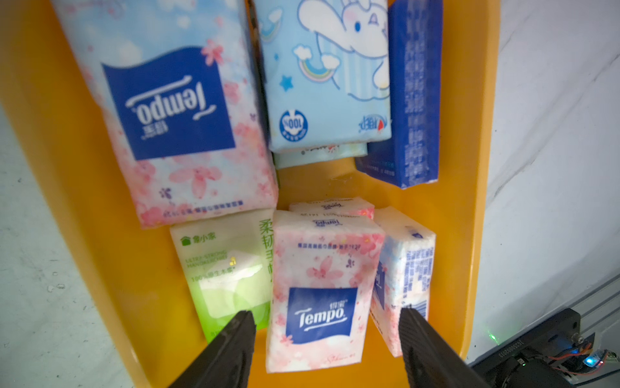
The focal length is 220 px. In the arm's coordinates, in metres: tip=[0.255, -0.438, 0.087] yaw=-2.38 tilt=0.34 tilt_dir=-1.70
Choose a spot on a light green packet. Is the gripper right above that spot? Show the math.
Light green packet: at (224, 247)
Spot straight below the gripper: (313, 306)
Error right in the picture ≈ -0.040 m
Error up in the picture ≈ 0.020 m
Picture right, in the arm's axes = (cos(yaw), sin(yaw)) = (cos(-2.38), sin(-2.38)) = (-0.724, -0.690)
Picture up, in the arm's axes = (-sin(yaw), cos(yaw)) = (0.690, -0.724)
Move = error right · picture right + error up · picture up = -0.040 · (-0.724, -0.690) + 0.020 · (0.690, -0.724) = (0.043, 0.013) m
Goal = tip + move = (0.255, -0.438) + (0.043, 0.013) = (0.298, -0.425) m
Distance to move = √(0.043² + 0.013²) = 0.045 m
Lined up (within 0.02 m)? 0.045 ≥ 0.02, so no
